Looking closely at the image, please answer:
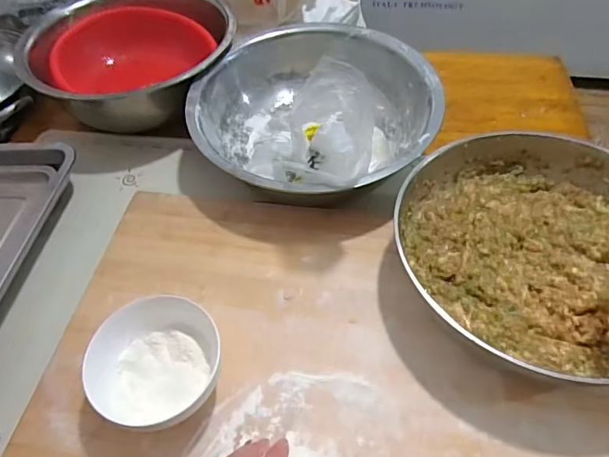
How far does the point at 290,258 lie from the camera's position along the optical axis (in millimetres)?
581

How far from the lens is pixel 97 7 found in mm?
773

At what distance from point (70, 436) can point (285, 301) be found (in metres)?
0.256

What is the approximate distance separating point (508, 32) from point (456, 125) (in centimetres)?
95.5

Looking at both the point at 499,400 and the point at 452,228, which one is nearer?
the point at 499,400

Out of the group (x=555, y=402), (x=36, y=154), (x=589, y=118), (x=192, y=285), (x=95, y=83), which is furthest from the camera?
(x=589, y=118)

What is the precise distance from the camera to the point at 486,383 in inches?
19.07

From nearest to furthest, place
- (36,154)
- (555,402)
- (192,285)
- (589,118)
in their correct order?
(555,402), (192,285), (36,154), (589,118)

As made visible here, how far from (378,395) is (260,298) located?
16.8cm

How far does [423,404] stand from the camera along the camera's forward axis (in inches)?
18.60

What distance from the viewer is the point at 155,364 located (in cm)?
49.4

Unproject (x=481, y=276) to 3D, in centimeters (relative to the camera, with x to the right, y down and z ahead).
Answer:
(18.6, 5.0, 51.4)

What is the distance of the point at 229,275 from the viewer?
573 mm

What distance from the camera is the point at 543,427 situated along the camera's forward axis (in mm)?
456

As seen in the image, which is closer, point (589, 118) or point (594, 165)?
point (594, 165)

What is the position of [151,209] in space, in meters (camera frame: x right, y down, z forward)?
(-0.211, -0.026, 0.643)

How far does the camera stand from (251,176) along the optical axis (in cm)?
56.6

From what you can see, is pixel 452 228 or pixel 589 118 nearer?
pixel 452 228

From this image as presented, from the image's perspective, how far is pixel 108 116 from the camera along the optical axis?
0.697 meters

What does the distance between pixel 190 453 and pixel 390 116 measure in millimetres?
535

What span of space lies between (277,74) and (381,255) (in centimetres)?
35.3

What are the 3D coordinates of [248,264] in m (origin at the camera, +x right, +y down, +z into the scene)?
(-0.069, 0.044, 0.580)

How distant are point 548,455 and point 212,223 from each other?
0.440 m
